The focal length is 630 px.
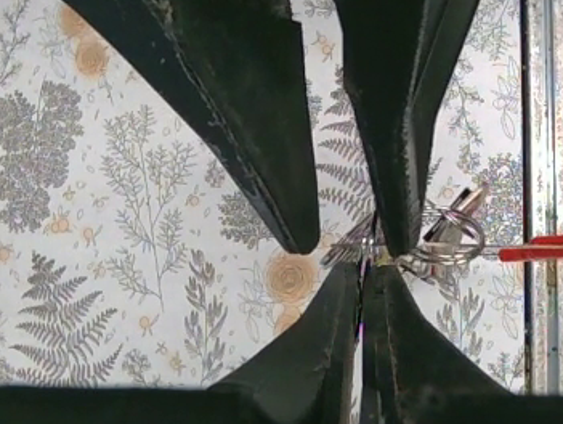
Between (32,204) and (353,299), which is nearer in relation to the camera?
(353,299)

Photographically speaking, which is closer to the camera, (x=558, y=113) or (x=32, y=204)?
(x=558, y=113)

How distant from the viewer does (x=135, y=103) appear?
0.538 m

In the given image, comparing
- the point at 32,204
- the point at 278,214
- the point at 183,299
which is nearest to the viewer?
the point at 278,214

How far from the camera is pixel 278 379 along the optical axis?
79 millimetres

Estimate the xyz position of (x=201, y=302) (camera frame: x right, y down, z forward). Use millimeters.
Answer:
(-63, 73, 519)

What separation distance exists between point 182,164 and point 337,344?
44.6 cm

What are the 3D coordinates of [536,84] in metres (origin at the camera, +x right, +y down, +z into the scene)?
(0.193, -0.097, 0.450)

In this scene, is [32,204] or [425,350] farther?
[32,204]

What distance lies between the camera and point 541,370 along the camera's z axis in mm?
445

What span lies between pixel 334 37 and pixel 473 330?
9.95 inches

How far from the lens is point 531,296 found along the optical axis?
0.450 metres

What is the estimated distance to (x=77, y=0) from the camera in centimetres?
10.0

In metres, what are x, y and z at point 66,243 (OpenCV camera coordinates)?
(-0.177, 0.026, 0.553)

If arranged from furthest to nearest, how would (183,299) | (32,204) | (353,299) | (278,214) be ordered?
1. (32,204)
2. (183,299)
3. (278,214)
4. (353,299)

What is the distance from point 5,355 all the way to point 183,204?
0.666ft

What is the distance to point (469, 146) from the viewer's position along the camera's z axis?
46.3cm

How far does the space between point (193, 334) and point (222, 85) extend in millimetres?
429

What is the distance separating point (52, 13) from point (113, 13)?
1.674ft

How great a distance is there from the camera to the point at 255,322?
50.6 cm

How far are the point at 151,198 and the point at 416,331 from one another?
1.494 feet

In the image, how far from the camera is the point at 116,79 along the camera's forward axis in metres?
0.544

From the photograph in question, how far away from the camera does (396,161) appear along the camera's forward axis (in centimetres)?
11.4
